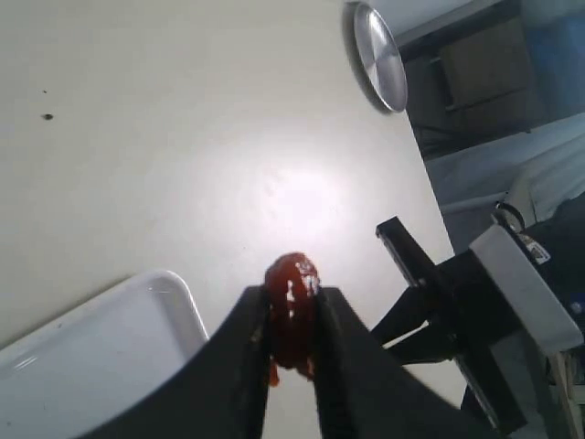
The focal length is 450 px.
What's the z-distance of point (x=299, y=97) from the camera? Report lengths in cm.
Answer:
58.9 centimetres.
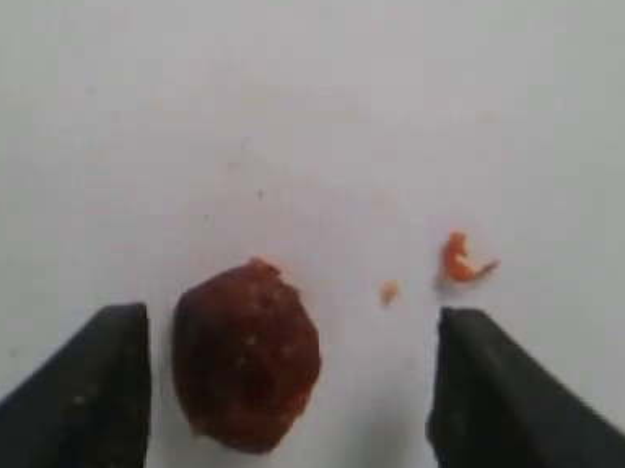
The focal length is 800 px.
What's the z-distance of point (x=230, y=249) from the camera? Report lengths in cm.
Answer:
13.9 centimetres.
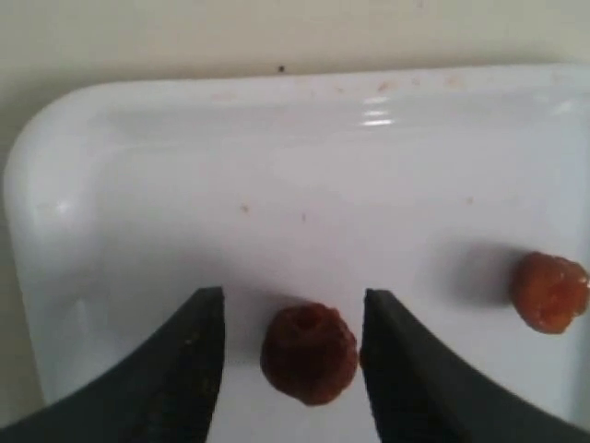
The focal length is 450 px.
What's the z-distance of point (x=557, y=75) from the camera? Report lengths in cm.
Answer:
14.4 centimetres.
